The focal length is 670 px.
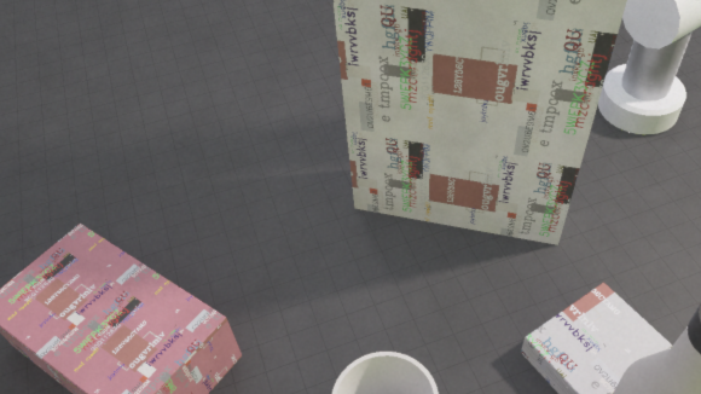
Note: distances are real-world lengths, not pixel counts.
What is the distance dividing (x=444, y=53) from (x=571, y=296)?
247 millimetres

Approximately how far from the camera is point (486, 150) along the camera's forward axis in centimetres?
54.8

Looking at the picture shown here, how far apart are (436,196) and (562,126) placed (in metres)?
0.145

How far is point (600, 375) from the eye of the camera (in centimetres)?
49.8

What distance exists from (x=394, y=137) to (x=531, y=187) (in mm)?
126

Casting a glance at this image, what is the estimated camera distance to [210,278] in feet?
2.025

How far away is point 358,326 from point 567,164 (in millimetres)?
223

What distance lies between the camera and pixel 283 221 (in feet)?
2.148

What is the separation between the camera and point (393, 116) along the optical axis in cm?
55.0

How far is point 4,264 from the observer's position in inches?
25.42

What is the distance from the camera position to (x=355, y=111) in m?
0.558

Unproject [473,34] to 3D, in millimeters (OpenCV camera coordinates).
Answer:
(87, -115, 467)

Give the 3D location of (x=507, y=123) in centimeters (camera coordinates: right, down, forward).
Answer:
(12.4, -5.8, 51.9)

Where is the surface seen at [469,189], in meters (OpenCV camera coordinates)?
(0.107, -0.007, 0.589)

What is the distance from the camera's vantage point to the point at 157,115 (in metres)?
0.769

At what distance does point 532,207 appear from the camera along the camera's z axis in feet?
1.912
